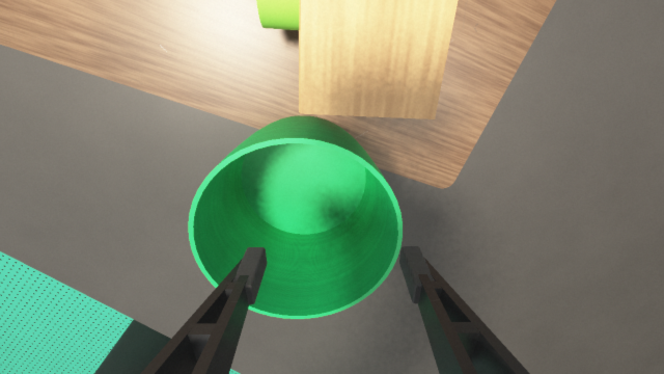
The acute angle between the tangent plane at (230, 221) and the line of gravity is 2 degrees.
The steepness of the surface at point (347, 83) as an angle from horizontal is 0 degrees.
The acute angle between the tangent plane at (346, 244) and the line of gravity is 3 degrees.
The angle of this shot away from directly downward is 24 degrees.
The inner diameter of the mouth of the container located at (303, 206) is 101mm.
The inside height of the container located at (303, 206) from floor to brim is 79mm.
